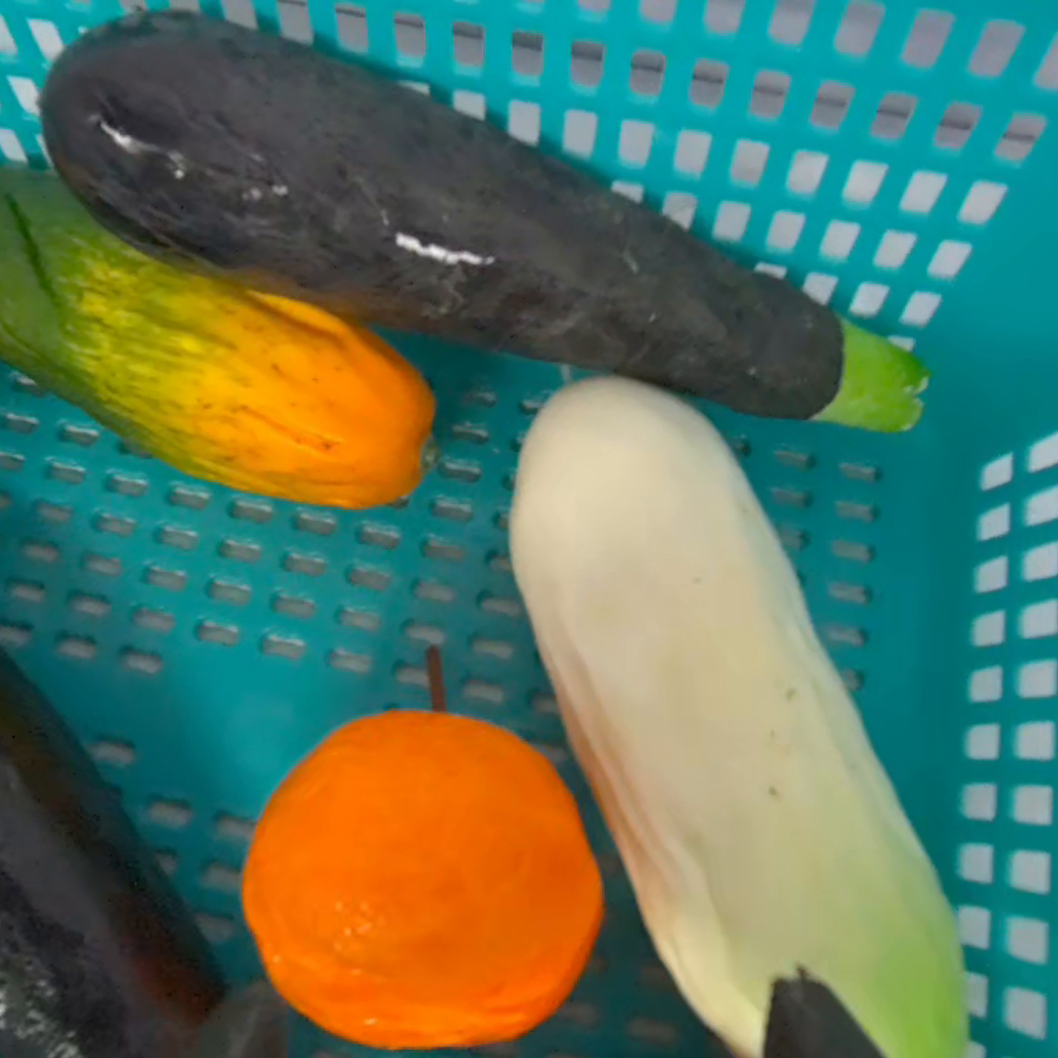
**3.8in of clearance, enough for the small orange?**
yes

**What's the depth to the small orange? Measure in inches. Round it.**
6in

